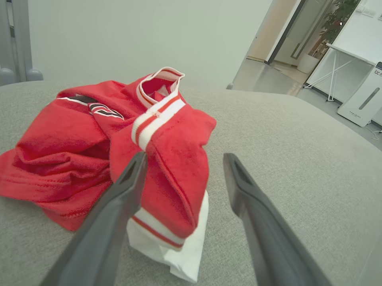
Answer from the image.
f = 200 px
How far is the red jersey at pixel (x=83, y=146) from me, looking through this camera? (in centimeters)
16.2
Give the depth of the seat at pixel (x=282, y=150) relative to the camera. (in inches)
15.1
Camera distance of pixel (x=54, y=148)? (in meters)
0.157
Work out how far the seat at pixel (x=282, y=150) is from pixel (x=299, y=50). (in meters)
4.473
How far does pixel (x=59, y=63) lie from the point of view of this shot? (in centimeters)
56.8
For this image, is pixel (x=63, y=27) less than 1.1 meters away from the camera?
yes
